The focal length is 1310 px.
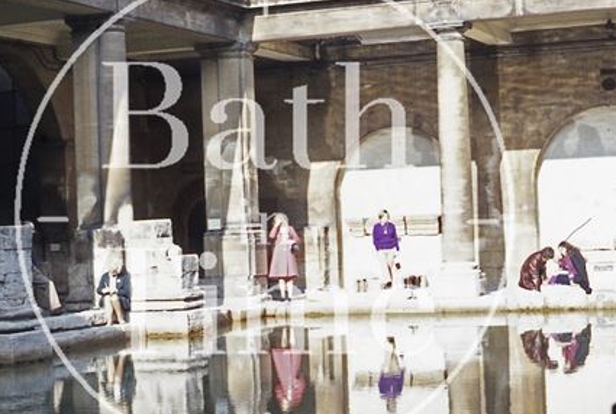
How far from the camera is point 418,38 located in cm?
2561

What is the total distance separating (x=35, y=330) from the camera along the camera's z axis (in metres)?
15.3

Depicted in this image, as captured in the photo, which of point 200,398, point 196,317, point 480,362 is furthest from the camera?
point 196,317

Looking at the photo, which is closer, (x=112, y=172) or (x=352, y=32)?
(x=112, y=172)

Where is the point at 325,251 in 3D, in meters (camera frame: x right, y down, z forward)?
(0.37, 0.93, 27.58)

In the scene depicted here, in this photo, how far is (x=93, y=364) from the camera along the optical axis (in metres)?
14.8

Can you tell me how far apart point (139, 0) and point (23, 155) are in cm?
458

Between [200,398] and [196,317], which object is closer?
[200,398]

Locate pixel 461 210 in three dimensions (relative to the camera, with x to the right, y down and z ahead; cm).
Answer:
(263, 6, 2250)

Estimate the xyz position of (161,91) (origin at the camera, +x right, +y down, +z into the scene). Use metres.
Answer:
(-3.17, -2.50, 28.32)

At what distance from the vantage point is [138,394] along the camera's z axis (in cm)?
1184

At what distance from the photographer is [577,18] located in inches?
967

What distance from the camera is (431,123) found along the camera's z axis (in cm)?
2729

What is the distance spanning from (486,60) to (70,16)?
9959mm

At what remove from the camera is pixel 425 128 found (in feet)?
89.8

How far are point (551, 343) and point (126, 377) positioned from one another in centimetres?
530

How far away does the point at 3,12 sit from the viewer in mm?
19978

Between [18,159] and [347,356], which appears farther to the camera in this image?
[18,159]

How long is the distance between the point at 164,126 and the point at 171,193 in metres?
1.47

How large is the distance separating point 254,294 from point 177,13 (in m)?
5.06

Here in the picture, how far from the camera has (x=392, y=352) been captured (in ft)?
50.2

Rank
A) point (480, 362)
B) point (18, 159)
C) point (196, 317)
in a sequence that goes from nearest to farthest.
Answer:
point (480, 362) → point (196, 317) → point (18, 159)

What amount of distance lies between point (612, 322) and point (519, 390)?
7504 mm
